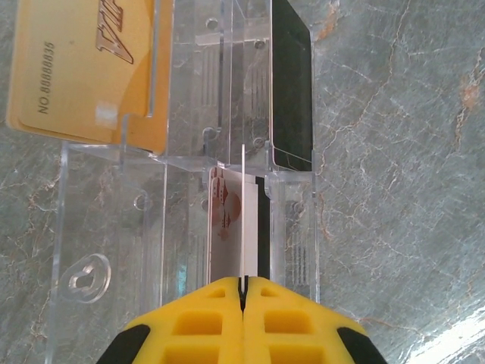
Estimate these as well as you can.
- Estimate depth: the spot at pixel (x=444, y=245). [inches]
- 6.9 inches
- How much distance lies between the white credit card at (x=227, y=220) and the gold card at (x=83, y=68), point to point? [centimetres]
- 8.0 centimetres
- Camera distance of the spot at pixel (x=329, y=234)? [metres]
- 0.185 metres
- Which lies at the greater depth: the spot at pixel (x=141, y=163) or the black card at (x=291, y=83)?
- the spot at pixel (x=141, y=163)
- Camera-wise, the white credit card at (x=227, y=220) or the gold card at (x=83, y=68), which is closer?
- the gold card
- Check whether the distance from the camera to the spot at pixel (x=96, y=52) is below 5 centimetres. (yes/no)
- no
